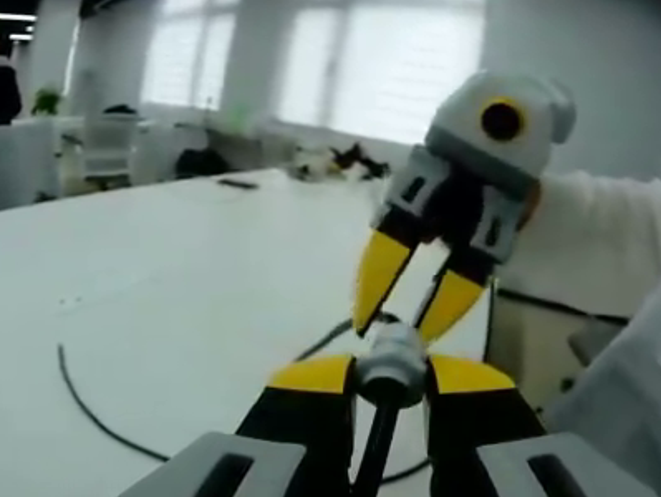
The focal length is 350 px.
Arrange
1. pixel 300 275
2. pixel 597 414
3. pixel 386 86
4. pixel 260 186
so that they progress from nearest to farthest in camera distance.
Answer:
pixel 597 414, pixel 300 275, pixel 260 186, pixel 386 86

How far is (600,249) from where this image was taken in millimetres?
252

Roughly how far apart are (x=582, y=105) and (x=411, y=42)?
1.32 metres

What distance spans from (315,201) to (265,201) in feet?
0.67

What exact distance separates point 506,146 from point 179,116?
3869mm

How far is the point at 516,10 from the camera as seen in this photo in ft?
5.74

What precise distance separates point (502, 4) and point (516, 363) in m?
2.38

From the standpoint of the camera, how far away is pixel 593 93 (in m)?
1.69

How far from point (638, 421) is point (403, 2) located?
9.073ft

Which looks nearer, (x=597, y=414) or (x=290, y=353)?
(x=597, y=414)

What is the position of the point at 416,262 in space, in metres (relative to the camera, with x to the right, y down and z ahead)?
(0.221, 0.038, 0.888)

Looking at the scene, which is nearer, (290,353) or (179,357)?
(179,357)

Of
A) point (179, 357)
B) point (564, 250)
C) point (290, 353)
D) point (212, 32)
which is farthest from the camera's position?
point (212, 32)

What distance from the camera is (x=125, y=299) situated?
539 mm

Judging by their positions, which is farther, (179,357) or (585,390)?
(179,357)

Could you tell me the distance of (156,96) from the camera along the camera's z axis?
3.47 meters

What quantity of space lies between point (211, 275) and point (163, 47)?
3.91 metres

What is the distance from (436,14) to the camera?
2018 millimetres

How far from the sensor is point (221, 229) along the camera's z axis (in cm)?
91.7

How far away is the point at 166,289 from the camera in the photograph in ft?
1.97

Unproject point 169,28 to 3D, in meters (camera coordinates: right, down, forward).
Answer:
(-1.993, -2.404, 3.179)

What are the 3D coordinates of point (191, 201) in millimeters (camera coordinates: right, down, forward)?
(-471, -143, 1106)

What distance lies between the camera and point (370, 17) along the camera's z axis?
223.8 cm
